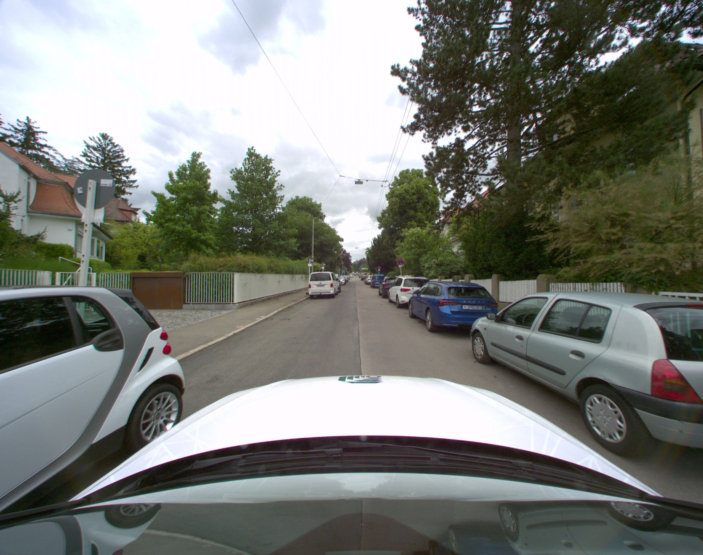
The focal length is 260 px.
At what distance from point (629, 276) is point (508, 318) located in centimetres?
366

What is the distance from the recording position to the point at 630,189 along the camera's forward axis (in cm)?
587

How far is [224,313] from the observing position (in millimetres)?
11034

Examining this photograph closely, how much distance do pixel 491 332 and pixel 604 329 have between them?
1953 millimetres

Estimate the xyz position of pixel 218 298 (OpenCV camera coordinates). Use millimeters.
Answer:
(-6469, 1056, 12335)

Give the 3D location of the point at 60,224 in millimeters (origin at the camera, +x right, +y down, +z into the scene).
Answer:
(-20851, -3555, 18546)

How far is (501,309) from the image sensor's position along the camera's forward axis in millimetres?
4281

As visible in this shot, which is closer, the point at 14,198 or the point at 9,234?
the point at 9,234

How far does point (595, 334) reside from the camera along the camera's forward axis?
2.67 meters

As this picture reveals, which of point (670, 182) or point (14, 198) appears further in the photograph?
point (14, 198)

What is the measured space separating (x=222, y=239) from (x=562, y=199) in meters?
24.8

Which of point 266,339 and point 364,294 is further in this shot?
point 364,294

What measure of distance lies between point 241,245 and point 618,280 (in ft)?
81.9

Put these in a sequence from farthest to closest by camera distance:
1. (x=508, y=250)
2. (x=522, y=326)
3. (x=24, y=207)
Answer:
(x=24, y=207)
(x=508, y=250)
(x=522, y=326)

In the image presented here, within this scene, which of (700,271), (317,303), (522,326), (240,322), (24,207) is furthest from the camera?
(24,207)

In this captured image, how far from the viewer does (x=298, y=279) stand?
1020 inches

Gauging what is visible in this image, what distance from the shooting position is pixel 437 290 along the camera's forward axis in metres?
7.69

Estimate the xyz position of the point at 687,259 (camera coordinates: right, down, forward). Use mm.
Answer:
(6179, -308, 4910)

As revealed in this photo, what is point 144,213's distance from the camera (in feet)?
51.4

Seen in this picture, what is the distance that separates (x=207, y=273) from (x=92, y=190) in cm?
916

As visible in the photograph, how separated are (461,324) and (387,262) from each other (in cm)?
5096

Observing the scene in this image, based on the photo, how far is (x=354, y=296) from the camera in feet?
68.7

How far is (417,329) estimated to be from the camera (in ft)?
25.9
